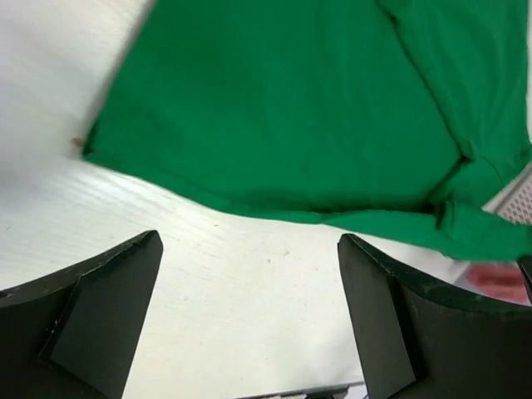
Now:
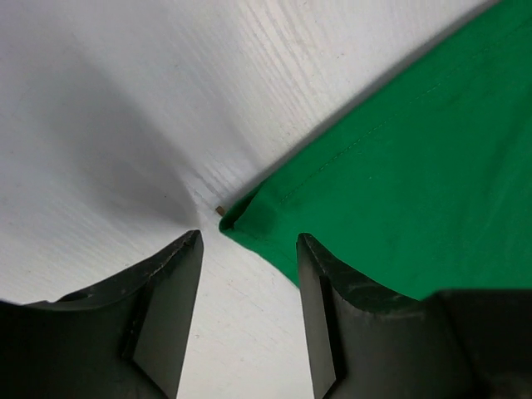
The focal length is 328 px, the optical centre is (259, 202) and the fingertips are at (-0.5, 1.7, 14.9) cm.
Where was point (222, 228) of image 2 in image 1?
[84, 156]
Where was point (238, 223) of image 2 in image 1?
[96, 144]
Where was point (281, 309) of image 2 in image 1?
[196, 233]
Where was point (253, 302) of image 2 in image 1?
[165, 234]
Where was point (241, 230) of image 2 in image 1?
[101, 151]
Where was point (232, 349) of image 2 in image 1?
[170, 290]
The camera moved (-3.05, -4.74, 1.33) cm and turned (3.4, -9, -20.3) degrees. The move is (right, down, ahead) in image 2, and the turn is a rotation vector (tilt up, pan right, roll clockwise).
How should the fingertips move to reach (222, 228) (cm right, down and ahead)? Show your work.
Match in image 1: (84, 156)
Lens distortion: small
Without the rotation = (84, 156) rotated by (-3.4, 9, 20.3) degrees = (167, 133)
Parallax in y = 133 - 228 = -95 px
Pixels from centre = 133 - 202 = -69 px
Depth = (focal length * move down - pixels from centre * move ahead) / parallax = (328 * (-4.74) - (-69) * 1.33) / (-95) = (-1554.72 - (-91.77)) / (-95) = -1462.95 / (-95) = 15.4 cm
Right of the camera = (x - centre x) * depth / focal length = (222 - 259) * 15.4 / 328 = -1.7 cm
Down from the camera = (y - centre y) * depth / focal length = (228 - 202) * 15.4 / 328 = 1.2 cm
Offset = (right, down, depth) - fingertips = (-1.7, 1.2, 15.4) - (-0.5, 1.7, 14.9) = (-1.2, -0.5, 0.5) cm
Between the fingers? maybe
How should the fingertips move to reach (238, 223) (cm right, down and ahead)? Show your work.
Match in image 1: (96, 144)
Lens distortion: small
Without the rotation = (96, 144) rotated by (-3.4, 9, 20.3) degrees = (181, 126)
Parallax in y = 126 - 223 = -97 px
Pixels from centre = 126 - 202 = -76 px
Depth = (focal length * move down - pixels from centre * move ahead) / parallax = (328 * (-4.74) - (-76) * 1.33) / (-97) = (-1554.72 - (-101.08)) / (-97) = -1453.64 / (-97) = 15.0 cm
Right of the camera = (x - centre x) * depth / focal length = (238 - 259) * 15.0 / 328 = -1.0 cm
Down from the camera = (y - centre y) * depth / focal length = (223 - 202) * 15.0 / 328 = 1.0 cm
Offset = (right, down, depth) - fingertips = (-1.0, 1.0, 15.0) - (-0.5, 1.7, 14.9) = (-0.5, -0.7, 0.1) cm
Between the fingers? maybe
